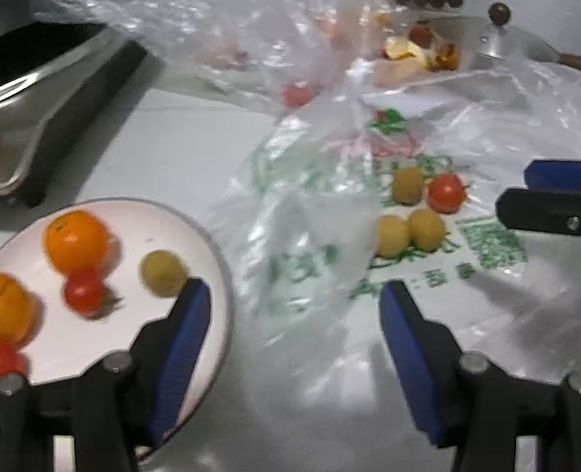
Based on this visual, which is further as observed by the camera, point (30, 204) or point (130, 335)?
point (30, 204)

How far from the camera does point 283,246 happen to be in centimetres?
23.8

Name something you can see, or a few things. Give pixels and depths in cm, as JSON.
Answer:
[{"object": "small yellow-brown fruit", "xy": [163, 272], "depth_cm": 19.7}, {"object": "induction cooker", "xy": [0, 140], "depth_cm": 21.6}, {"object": "red tomato", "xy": [447, 193], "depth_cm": 24.7}, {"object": "white plate", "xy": [195, 240], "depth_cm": 21.1}]

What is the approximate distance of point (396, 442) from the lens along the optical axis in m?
0.15

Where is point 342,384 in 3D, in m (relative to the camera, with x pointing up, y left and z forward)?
(-0.074, -0.025, 0.178)

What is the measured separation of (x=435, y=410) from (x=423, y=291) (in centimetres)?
15.2

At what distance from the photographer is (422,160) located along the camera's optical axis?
10.83 inches

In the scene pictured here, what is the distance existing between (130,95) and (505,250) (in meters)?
0.43

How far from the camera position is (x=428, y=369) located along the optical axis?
0.08m

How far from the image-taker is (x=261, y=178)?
257 millimetres

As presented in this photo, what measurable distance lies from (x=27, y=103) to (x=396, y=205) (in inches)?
12.02

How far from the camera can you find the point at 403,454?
150mm

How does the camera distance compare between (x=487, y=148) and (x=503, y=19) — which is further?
(x=503, y=19)

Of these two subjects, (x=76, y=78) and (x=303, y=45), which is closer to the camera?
(x=76, y=78)

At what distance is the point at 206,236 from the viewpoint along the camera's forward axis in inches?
8.17

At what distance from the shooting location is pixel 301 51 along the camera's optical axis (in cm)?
32.0

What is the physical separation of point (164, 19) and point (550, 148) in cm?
38.8

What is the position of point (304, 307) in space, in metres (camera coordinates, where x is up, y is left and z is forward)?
(-0.040, -0.008, 0.210)
